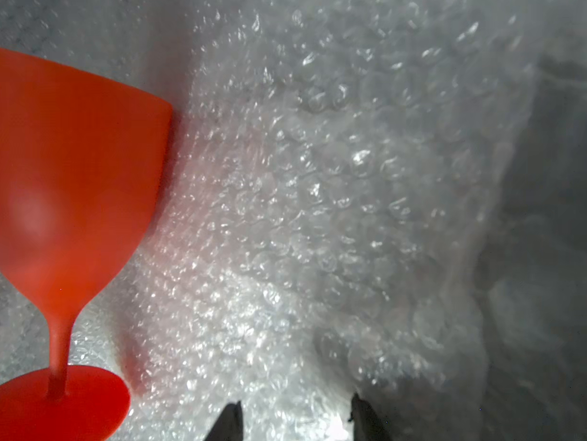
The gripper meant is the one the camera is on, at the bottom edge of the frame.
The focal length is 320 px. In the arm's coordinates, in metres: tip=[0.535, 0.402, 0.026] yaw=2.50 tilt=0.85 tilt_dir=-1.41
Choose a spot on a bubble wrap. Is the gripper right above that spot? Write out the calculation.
Bubble wrap: at (344, 80)
Where the gripper would land: (323, 413)
Gap right in the picture ≈ 0.012 m
Gap up in the picture ≈ 0.095 m
Picture right, in the arm's axes = (cos(yaw), sin(yaw)) = (cos(2.50), sin(2.50)) = (-0.801, 0.598)
Picture up, in the arm's axes = (-sin(yaw), cos(yaw)) = (-0.598, -0.801)
Move = gap right * picture right + gap up * picture up = 0.012 * (-0.801, 0.598) + 0.095 * (-0.598, -0.801) = (-0.066, -0.069) m
Target = tip + move = (0.535, 0.402) + (-0.066, -0.069) = (0.469, 0.333) m
Length of the move = sqrt((-0.066)^2 + (-0.069)^2) = 0.095 m
Lined up (within 0.02 m)? 0.095 >= 0.02, so no
